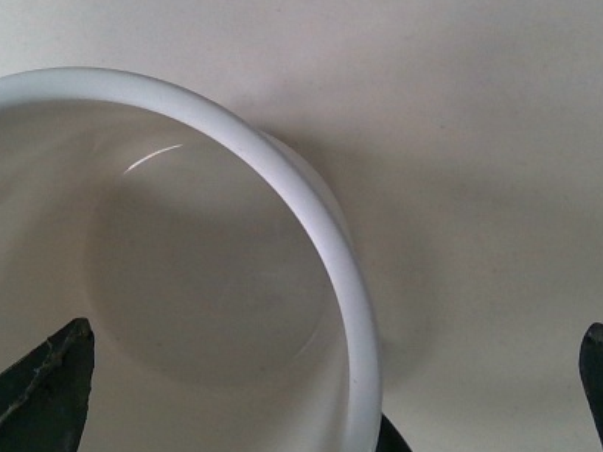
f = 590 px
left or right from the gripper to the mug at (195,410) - Left.
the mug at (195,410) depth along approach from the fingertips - 1.6in.
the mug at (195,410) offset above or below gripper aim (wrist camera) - 2.5in down.
